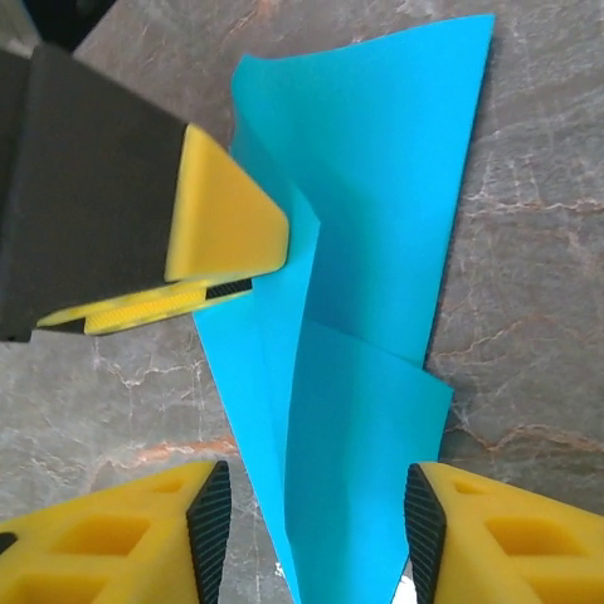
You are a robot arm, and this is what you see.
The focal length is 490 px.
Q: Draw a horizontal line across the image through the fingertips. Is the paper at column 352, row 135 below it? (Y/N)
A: N
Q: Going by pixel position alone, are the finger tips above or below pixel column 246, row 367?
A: below
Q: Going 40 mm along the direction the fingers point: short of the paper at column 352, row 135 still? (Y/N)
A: Y
